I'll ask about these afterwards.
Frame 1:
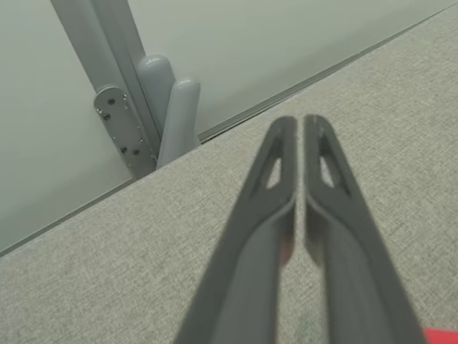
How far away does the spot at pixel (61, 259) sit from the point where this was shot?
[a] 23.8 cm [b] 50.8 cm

a

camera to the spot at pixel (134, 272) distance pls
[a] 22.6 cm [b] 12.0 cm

a

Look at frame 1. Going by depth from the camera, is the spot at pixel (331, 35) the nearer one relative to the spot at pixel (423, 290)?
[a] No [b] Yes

a

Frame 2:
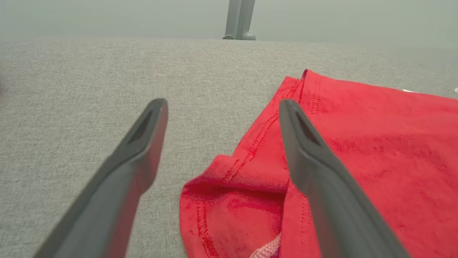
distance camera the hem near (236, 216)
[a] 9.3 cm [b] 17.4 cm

b

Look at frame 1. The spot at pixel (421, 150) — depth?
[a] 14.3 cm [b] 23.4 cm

b

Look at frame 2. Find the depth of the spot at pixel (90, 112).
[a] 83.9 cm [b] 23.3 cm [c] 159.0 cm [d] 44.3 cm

b

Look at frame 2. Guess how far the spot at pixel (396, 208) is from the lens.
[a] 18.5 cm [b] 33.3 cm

a

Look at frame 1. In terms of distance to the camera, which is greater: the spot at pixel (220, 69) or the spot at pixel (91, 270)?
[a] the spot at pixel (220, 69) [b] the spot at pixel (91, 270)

a

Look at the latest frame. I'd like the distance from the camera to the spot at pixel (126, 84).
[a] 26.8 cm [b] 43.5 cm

a

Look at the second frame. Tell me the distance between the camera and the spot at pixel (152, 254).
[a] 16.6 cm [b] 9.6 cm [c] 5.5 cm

a

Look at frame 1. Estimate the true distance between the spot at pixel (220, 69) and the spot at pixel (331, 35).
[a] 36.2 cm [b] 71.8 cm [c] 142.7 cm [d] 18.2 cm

d

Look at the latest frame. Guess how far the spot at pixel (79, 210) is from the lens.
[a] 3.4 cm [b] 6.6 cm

b

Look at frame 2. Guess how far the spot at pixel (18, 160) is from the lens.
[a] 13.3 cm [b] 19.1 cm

b

